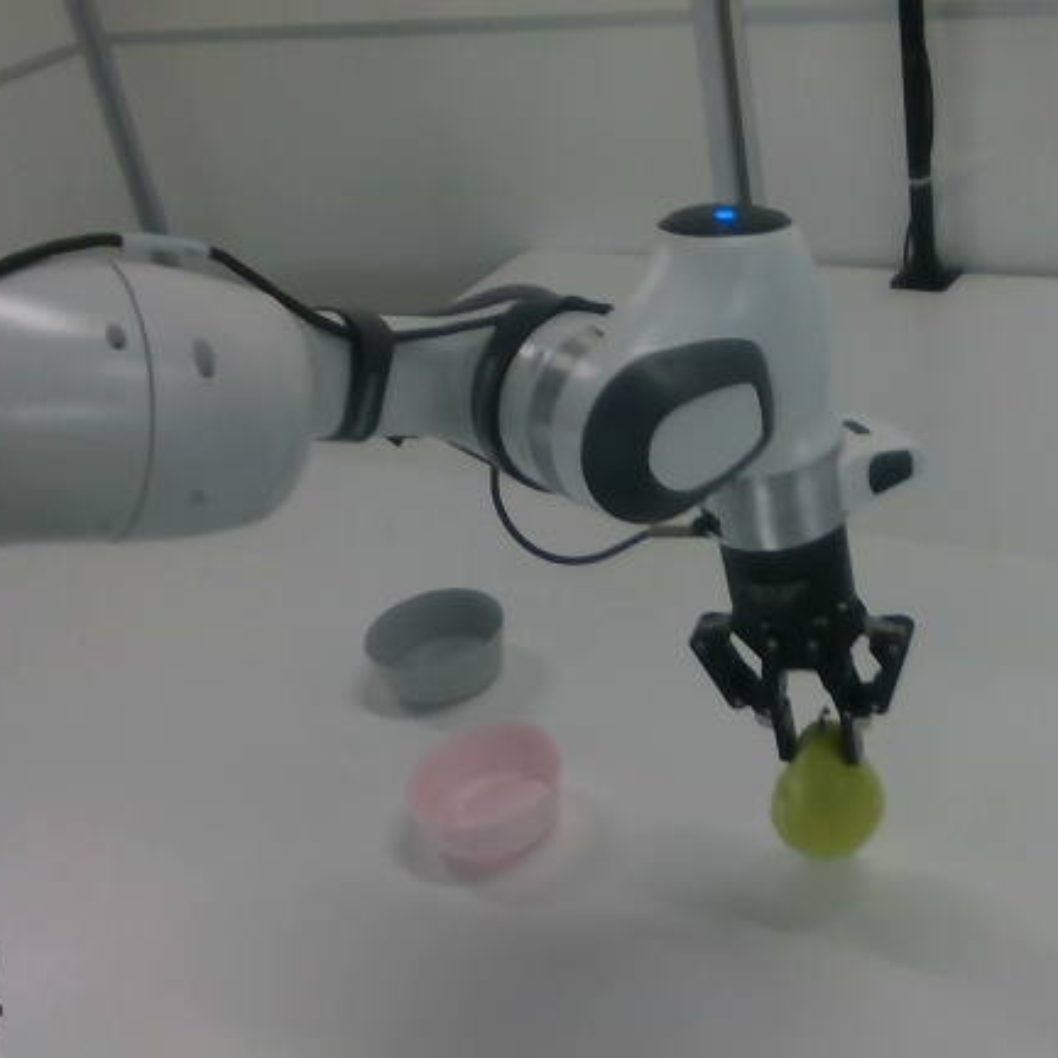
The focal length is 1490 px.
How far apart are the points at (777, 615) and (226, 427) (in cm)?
37.0
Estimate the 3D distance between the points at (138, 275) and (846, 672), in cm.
48.2
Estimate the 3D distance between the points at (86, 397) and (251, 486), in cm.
7.2
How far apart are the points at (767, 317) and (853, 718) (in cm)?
27.8
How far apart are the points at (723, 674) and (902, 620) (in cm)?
11.7
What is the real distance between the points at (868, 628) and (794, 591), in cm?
6.3
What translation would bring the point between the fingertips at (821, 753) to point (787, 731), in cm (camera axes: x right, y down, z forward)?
-2.2, -1.5, -0.6
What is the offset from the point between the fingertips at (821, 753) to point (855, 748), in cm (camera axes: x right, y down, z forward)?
2.0, -0.5, -1.9
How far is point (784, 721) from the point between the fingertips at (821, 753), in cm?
3.4
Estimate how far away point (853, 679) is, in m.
0.918
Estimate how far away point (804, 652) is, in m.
0.892
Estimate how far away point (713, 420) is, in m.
0.724
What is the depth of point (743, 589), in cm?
85.0
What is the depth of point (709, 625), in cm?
91.2
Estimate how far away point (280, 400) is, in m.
0.579
